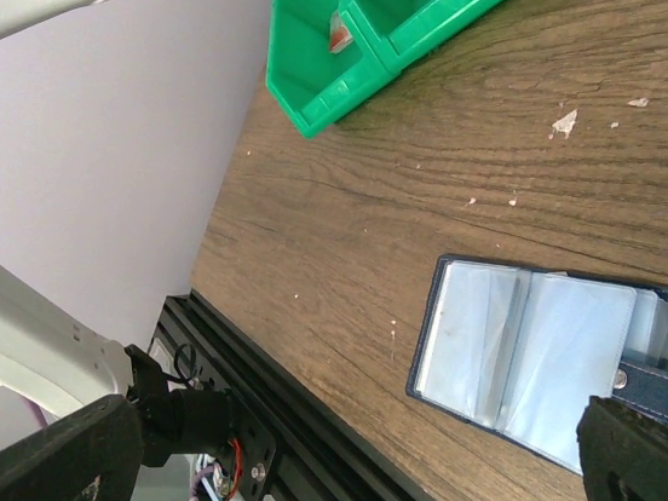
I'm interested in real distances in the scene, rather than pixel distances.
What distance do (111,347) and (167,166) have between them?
1.202 ft

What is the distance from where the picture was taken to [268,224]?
55.8cm

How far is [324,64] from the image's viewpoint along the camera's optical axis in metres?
0.520

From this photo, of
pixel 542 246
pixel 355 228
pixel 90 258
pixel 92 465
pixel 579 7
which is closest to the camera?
pixel 92 465

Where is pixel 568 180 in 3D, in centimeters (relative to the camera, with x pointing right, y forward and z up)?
(14.4, 28.4, 4.3)

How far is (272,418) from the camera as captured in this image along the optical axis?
451 millimetres

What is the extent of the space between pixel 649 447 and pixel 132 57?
72.3cm

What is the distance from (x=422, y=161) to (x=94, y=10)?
49.9 cm

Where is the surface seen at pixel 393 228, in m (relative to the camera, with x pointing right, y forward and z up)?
(0.050, 0.393, 0.019)

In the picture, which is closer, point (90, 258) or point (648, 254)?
point (648, 254)

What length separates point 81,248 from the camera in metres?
0.668

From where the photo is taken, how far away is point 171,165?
2.322 feet

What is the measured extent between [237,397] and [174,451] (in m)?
0.077

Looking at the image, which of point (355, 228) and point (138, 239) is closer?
point (355, 228)

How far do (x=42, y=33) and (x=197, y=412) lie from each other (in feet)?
1.625

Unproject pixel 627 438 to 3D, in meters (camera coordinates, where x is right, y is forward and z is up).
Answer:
(0.049, 0.076, -0.031)

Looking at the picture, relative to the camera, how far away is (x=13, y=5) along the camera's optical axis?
0.720 ft

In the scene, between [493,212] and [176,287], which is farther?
[176,287]

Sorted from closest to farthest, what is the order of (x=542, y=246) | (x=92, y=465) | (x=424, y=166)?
(x=92, y=465) < (x=542, y=246) < (x=424, y=166)

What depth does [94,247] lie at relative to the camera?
67.7 centimetres

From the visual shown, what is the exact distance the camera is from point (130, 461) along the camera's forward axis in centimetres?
9.2

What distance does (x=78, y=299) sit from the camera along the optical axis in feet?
2.237

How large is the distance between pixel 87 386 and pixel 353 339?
21.1cm
